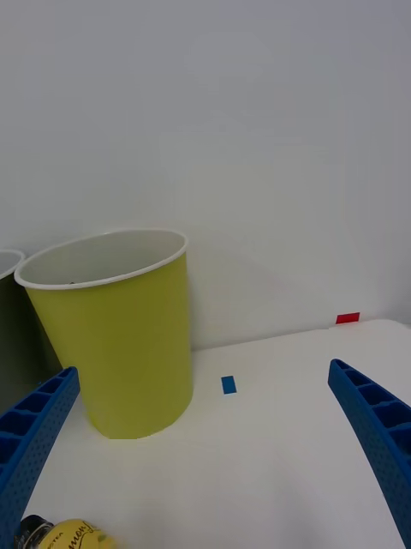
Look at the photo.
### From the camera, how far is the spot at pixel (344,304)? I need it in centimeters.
60.6 centimeters

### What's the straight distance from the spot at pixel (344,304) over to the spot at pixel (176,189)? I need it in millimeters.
364 millimeters

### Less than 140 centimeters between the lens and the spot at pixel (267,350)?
yes

